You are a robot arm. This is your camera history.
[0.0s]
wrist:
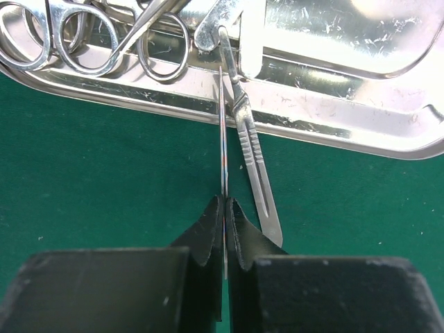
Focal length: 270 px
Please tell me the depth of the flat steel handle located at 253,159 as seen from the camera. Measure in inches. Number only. 5.6
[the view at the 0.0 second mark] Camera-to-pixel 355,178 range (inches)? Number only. 6.3
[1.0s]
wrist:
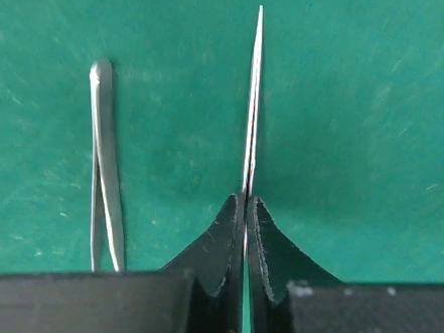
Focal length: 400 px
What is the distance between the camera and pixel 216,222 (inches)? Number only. 4.5
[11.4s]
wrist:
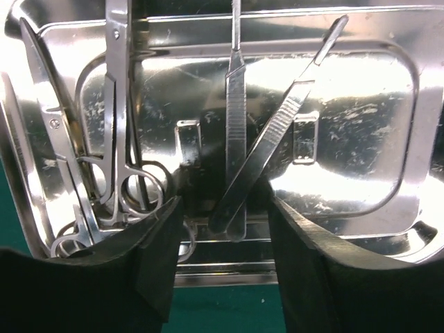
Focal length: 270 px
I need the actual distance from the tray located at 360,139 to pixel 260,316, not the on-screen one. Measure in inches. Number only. 5.0
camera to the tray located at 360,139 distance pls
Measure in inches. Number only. 5.6
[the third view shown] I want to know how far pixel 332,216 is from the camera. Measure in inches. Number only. 6.1
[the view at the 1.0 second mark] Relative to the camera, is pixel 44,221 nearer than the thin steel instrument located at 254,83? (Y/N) N
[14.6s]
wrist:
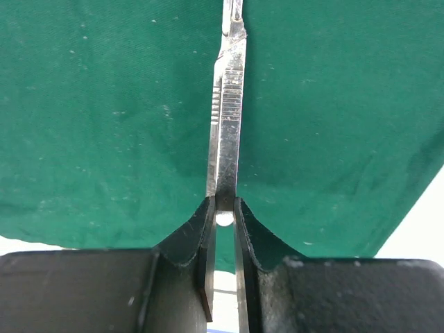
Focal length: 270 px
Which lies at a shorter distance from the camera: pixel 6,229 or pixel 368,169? pixel 368,169
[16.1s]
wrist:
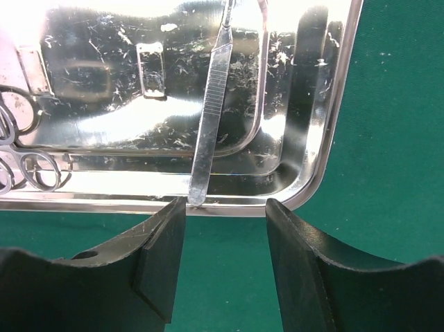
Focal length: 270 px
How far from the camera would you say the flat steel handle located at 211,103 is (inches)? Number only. 5.7
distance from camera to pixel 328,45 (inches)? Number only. 5.1
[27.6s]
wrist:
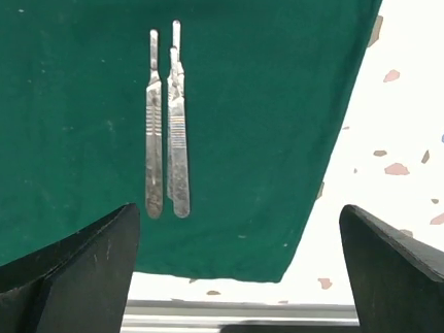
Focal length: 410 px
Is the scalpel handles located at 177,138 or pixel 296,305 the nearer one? scalpel handles located at 177,138
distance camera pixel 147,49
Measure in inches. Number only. 9.0
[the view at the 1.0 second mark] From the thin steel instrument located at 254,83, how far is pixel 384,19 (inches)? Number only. 1.7
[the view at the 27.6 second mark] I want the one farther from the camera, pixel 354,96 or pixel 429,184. pixel 429,184
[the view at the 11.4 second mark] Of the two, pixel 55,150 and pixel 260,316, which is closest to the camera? pixel 55,150
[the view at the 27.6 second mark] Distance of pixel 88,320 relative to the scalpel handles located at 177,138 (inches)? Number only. 6.6
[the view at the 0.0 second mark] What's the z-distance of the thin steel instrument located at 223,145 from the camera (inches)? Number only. 5.7
